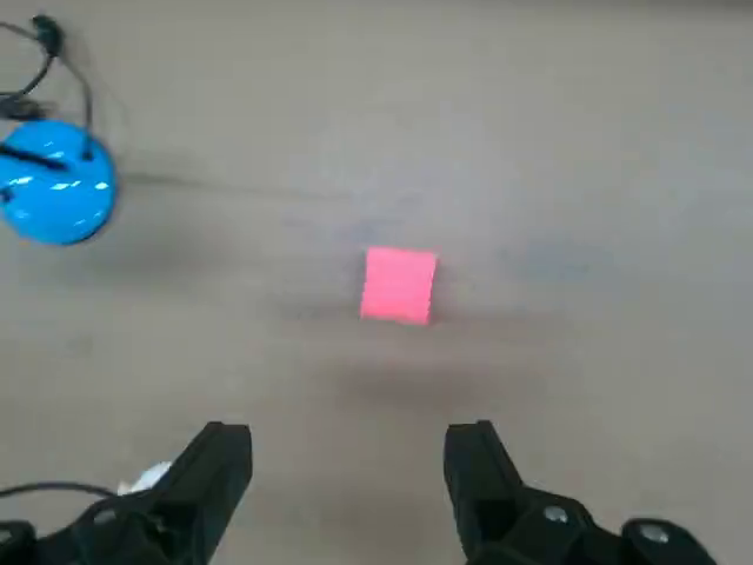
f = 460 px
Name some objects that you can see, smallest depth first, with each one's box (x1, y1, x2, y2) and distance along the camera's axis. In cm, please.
1. pink cube: [360, 247, 437, 325], 41.8 cm
2. blue round object: [0, 121, 116, 245], 49.6 cm

